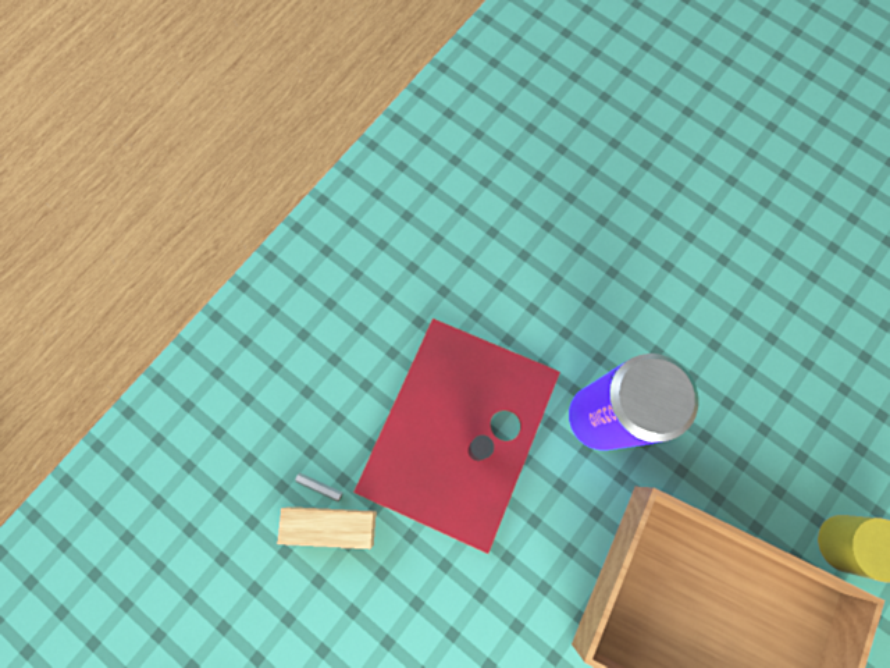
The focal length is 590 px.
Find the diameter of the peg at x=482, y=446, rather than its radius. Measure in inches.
0.6 inches
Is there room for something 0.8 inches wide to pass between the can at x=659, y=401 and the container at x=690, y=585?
Yes
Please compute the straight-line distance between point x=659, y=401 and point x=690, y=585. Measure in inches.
7.4 inches
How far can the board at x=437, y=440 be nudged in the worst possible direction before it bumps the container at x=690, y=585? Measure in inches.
3.3 inches
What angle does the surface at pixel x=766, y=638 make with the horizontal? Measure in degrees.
0 deg
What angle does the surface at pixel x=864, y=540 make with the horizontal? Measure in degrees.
0 deg
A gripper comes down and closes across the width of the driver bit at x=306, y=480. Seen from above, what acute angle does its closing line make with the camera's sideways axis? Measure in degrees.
65 deg
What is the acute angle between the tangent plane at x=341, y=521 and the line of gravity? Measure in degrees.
90 deg
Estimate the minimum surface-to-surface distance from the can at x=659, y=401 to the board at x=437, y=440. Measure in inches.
0.7 inches
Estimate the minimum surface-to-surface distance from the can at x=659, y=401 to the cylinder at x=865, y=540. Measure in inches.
6.3 inches
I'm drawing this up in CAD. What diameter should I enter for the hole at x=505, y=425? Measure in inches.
1.0 inches
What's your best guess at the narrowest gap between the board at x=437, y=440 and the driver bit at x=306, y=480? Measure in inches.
0.4 inches
